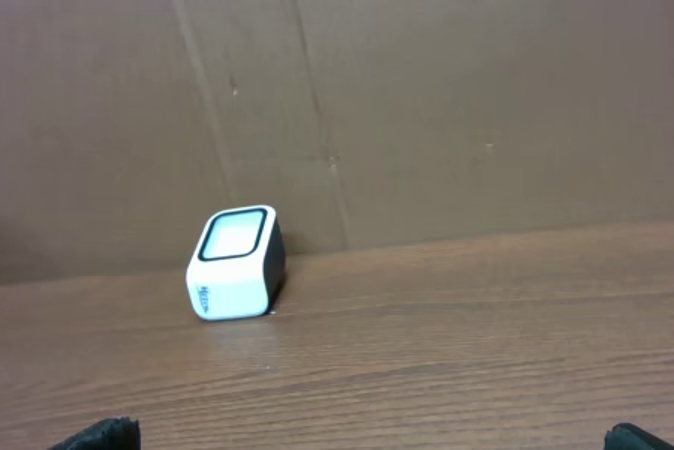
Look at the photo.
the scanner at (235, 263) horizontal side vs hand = left
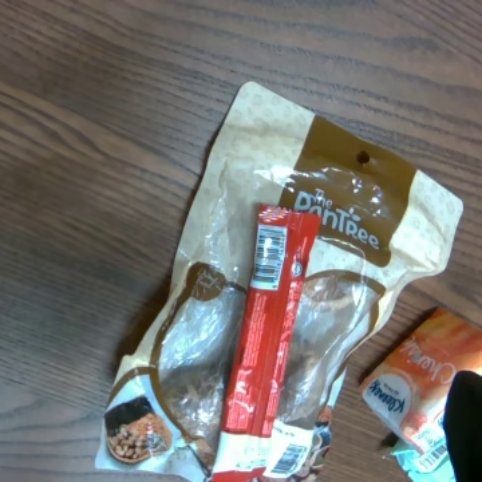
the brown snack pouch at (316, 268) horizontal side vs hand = right
